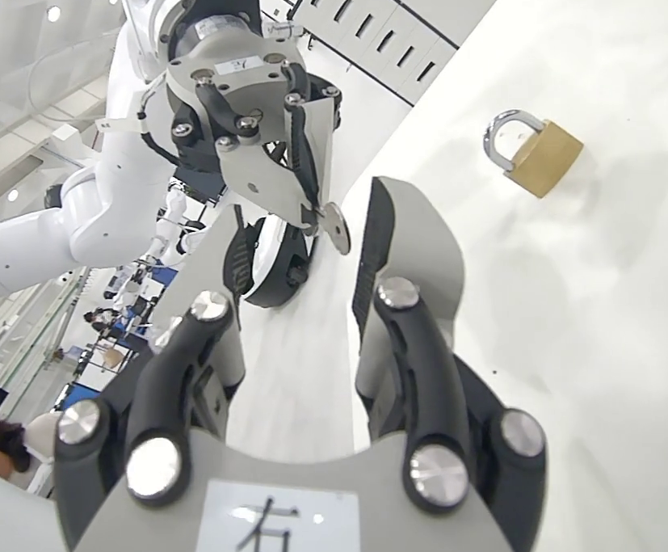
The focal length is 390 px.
Of the spot at [322, 381] and the spot at [577, 120], the camera is closer to the spot at [577, 120].
The spot at [174, 89] has a depth from the camera of 0.175 meters.
Looking through the camera, the spot at [307, 291] is about 0.589 meters away.
Of the spot at [391, 37] and the spot at [492, 403], the more remote from the camera is the spot at [391, 37].
The spot at [357, 1] lies at roughly 1.622 meters from the camera.
Measured in 3D, the distance from the spot at [322, 381] to the spot at [391, 37] is 1.841 meters.
